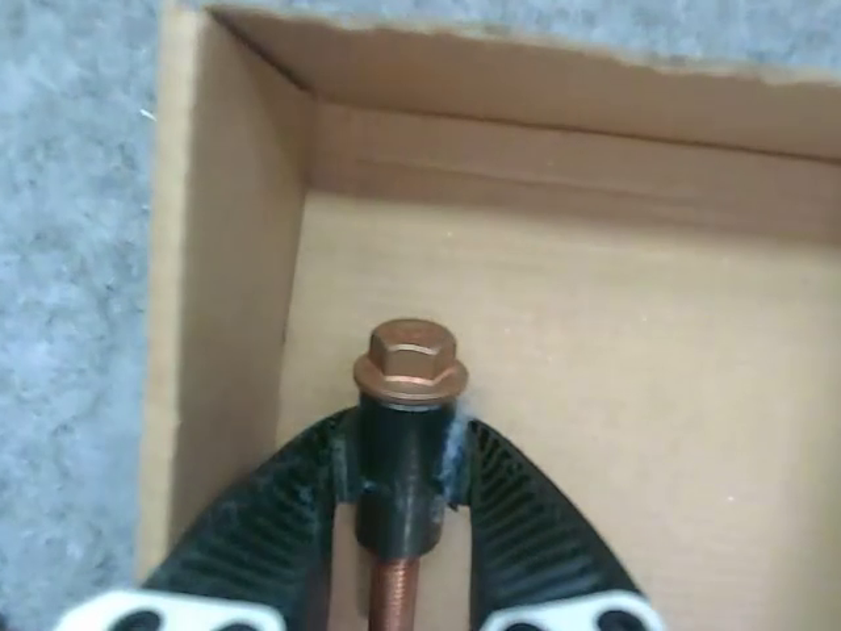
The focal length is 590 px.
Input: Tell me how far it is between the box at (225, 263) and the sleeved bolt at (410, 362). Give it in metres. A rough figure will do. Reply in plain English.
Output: The sleeved bolt at (410, 362) lies at a distance from the box at (225, 263) of about 0.04 m.
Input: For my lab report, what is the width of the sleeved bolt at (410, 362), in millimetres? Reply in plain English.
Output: The real-world width of the sleeved bolt at (410, 362) is close to 20 mm.
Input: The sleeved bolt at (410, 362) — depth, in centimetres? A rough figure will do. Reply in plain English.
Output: The sleeved bolt at (410, 362) lies at roughly 10 cm from the camera.
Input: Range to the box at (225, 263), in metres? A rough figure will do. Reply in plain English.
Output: The box at (225, 263) is at a depth of 0.09 m.
